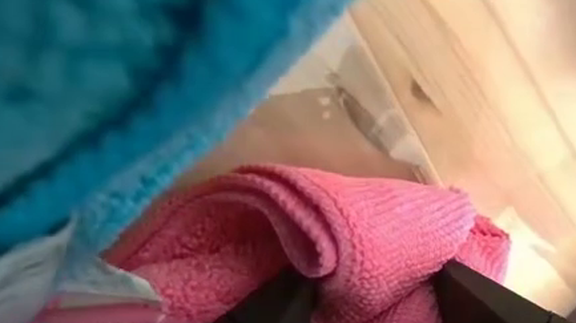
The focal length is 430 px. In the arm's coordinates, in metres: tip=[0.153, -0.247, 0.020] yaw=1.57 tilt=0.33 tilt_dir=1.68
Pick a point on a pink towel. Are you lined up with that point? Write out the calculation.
Pink towel: pixel (370, 245)
Spot straight below the gripper: (382, 275)
Offset right in the picture ≈ -0.009 m
Offset up in the picture ≈ 0.015 m
Picture right, in the arm's axes = (cos(yaw), sin(yaw)) = (cos(1.57), sin(1.57)) = (0.001, 1.000)
Picture up, in the arm's axes = (-sin(yaw), cos(yaw)) = (-1.000, 0.001)
Move = offset right × picture right + offset up × picture up = -0.009 × (0.001, 1.000) + 0.015 × (-1.000, 0.001) = (-0.015, -0.009) m
Goal = tip + move = (0.153, -0.247) + (-0.015, -0.009) = (0.138, -0.256) m
Length of the move = √((-0.015)² + (-0.009)²) = 0.017 m
Lined up (within 0.02 m)? 0.017 < 0.02, so yes
